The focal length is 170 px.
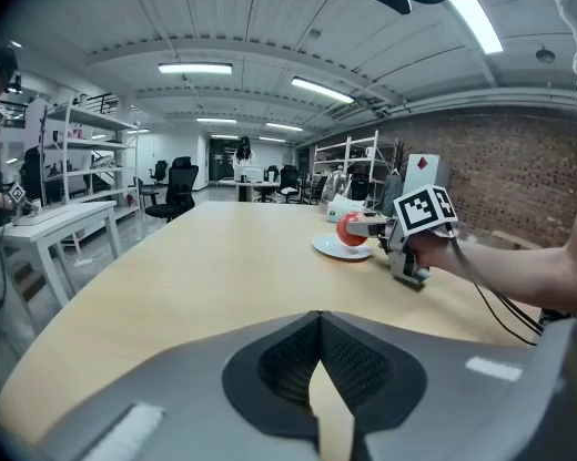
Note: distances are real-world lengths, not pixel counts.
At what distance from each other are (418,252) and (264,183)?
8.393ft

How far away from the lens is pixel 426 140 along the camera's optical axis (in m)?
2.159

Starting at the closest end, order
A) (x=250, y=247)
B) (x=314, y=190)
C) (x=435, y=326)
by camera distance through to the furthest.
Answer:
(x=435, y=326)
(x=250, y=247)
(x=314, y=190)

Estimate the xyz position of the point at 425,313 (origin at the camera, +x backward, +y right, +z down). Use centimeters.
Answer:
(-18.2, 19.9, 12.5)

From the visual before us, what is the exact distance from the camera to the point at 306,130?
503.2 centimetres

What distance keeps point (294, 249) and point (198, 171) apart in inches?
95.25

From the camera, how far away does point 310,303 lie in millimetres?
222

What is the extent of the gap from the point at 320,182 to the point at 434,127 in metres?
2.724

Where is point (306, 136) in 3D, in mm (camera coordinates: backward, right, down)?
(-5207, 543, -3168)

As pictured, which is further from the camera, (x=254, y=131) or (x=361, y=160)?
(x=254, y=131)

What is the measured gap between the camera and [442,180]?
1.778 m

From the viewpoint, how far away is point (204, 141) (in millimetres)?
5590

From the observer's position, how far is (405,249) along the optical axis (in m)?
0.243

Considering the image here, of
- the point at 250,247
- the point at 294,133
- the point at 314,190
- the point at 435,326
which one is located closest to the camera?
the point at 435,326

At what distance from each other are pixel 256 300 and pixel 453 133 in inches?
134.62

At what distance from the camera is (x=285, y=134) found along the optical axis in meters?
5.235

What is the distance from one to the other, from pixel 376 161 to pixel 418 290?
3387 mm

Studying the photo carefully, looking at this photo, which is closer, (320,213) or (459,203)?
(320,213)

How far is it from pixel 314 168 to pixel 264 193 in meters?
2.695

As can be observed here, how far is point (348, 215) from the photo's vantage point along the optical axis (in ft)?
1.172

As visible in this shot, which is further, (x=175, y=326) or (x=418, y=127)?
(x=418, y=127)

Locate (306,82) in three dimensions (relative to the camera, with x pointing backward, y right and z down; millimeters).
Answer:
(-2181, 208, -2390)

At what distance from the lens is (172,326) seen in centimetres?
16.7
